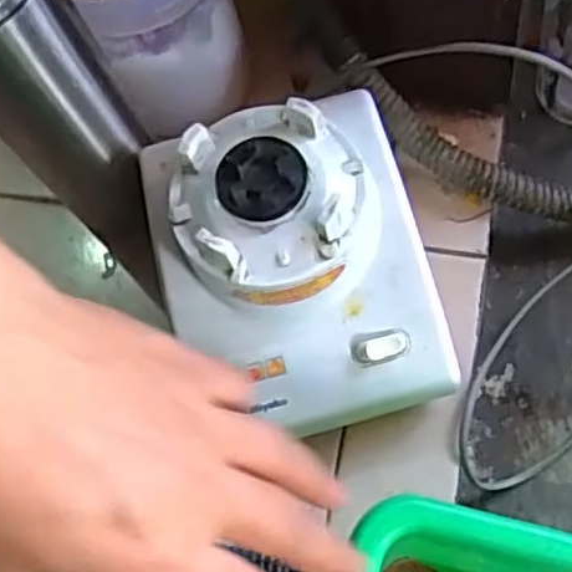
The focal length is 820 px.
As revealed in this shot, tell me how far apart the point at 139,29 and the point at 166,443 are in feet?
0.986

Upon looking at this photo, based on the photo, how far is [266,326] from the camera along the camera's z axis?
450 millimetres

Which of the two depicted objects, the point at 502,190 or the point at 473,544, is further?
the point at 502,190

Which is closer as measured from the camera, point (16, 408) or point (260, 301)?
point (16, 408)

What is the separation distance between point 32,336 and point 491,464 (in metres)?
0.348

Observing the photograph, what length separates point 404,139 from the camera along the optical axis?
51.7cm

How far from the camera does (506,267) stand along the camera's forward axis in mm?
538

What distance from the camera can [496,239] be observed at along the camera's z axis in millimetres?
554

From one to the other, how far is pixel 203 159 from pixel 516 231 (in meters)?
0.233

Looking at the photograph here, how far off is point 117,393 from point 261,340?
0.221m

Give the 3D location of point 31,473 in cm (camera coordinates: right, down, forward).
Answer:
(-6.4, 4.7, 21.5)

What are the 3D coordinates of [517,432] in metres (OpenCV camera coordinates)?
(0.145, 0.092, 0.503)

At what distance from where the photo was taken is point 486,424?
1.666 feet

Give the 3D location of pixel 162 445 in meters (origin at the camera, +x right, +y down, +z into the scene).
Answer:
(-0.034, 0.045, 0.234)

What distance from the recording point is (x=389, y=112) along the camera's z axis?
515 millimetres

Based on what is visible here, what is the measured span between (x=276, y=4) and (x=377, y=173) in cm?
20.0

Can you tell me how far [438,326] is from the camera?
1.455ft

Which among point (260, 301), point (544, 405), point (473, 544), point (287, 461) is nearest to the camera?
point (287, 461)

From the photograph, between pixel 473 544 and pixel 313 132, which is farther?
pixel 313 132

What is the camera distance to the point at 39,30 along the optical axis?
0.396 m

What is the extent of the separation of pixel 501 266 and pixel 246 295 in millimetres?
199

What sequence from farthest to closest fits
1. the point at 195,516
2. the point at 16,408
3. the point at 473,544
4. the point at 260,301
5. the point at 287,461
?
the point at 260,301 → the point at 473,544 → the point at 287,461 → the point at 195,516 → the point at 16,408

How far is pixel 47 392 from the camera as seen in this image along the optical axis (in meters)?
0.221
